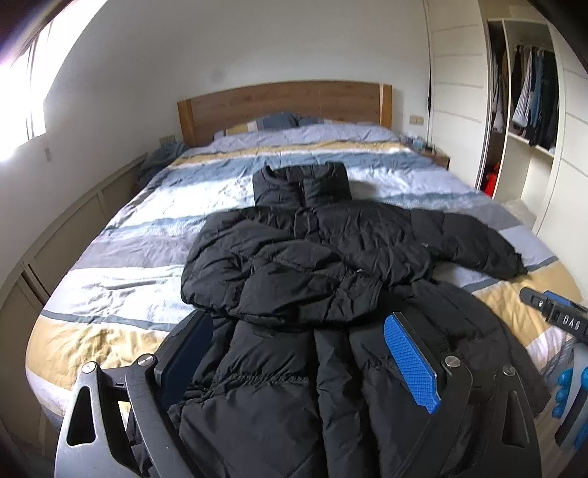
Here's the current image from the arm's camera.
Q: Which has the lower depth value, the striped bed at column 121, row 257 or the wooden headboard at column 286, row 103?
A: striped bed
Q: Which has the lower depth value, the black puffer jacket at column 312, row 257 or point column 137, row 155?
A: black puffer jacket at column 312, row 257
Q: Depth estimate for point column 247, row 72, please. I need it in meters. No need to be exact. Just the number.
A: 1.43
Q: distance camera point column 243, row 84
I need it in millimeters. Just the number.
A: 1486
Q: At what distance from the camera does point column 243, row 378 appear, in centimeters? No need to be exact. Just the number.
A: 24
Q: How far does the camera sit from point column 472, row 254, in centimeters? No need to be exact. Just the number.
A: 40
